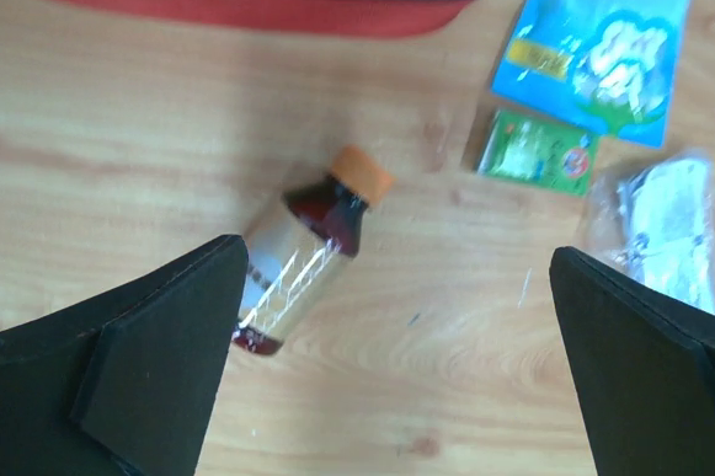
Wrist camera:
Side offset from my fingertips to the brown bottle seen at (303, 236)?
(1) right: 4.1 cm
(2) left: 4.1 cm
(2) left: 4.1 cm
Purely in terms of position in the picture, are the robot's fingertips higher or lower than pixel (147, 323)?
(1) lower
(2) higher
(2) higher
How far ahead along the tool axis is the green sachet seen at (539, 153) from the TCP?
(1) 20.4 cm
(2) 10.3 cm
(2) 10.3 cm
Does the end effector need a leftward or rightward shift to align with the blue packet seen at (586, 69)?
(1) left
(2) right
(2) right
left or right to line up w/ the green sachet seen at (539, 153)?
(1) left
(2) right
(2) right
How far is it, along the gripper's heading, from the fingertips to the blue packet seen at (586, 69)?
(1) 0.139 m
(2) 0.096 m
(1) 0.139 m
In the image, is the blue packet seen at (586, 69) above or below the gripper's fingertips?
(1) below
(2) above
(2) above
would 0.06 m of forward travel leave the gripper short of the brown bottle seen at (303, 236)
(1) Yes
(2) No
(2) No
